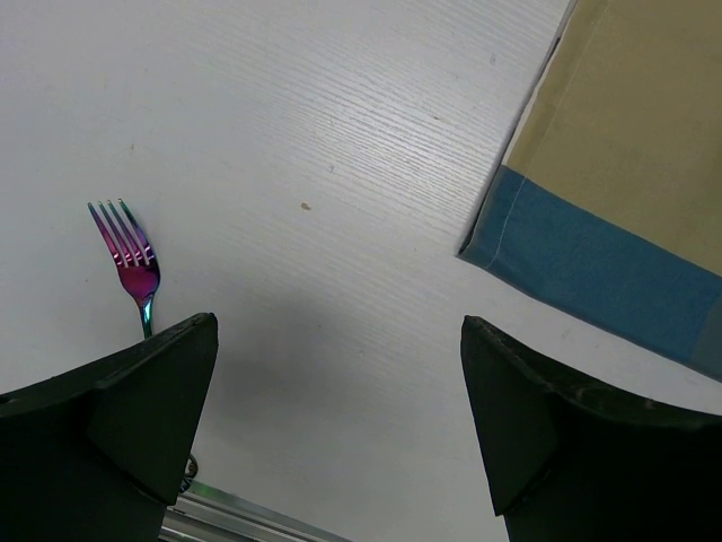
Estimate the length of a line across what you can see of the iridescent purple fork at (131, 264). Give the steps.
Real size ≈ 2.6 cm
Edge pixels: (118, 270), (154, 254)
Size in the image = √((154 − 118)² + (270 − 254)²) = 39 px
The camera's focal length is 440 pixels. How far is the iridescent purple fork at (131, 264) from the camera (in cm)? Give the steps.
Depth = focal length × real size ÷ size in the image = 440 × 2.6 ÷ 39 = 29.3 cm
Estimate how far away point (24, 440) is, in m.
0.064
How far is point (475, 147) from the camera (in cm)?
28.8
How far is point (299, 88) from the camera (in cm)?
27.9
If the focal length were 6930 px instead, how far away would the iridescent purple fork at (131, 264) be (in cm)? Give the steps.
Depth = focal length × real size ÷ size in the image = 6930 × 2.6 ÷ 39 = 462.0 cm
